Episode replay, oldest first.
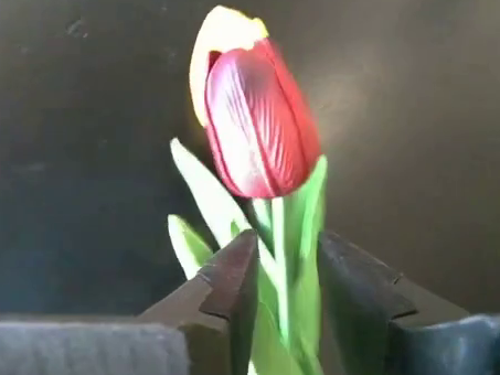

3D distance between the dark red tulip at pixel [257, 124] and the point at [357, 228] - 3.2 inches
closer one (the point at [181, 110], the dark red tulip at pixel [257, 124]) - The dark red tulip at pixel [257, 124]
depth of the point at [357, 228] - 6.1 inches
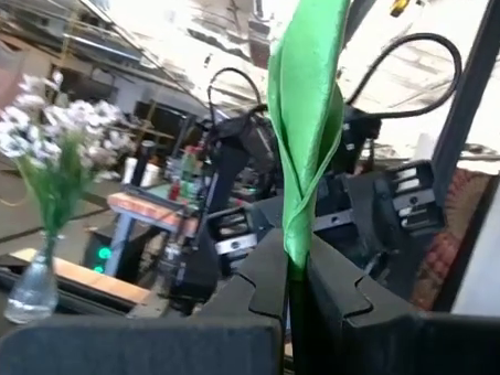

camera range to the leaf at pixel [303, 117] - 3.4 inches
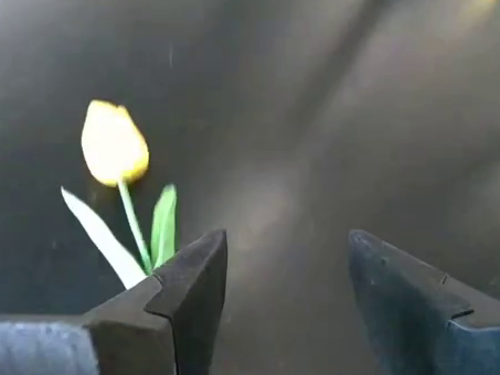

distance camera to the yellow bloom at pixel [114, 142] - 8.6 inches
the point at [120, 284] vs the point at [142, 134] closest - The point at [120, 284]
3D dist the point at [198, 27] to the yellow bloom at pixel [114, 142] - 5.2 inches
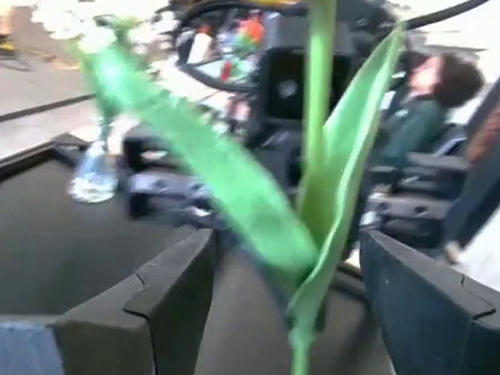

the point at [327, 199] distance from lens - 4.6 inches
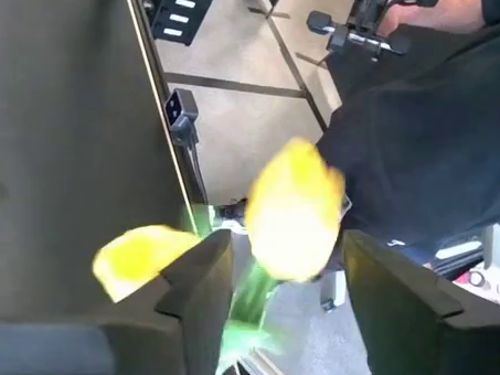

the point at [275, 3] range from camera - 107.2 inches
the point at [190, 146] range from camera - 20.5 inches
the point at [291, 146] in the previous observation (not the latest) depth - 7.8 inches
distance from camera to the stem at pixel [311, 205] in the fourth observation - 4.7 inches
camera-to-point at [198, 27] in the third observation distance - 11.4 inches
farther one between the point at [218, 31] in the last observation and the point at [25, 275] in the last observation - The point at [218, 31] in the last observation
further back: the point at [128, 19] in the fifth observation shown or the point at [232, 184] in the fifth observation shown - The point at [232, 184] in the fifth observation shown
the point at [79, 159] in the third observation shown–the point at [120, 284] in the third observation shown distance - 3.3 inches
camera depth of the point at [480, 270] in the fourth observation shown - 107.8 inches
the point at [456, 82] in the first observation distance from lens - 6.6 inches
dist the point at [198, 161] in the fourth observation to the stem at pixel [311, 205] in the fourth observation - 1.7 inches
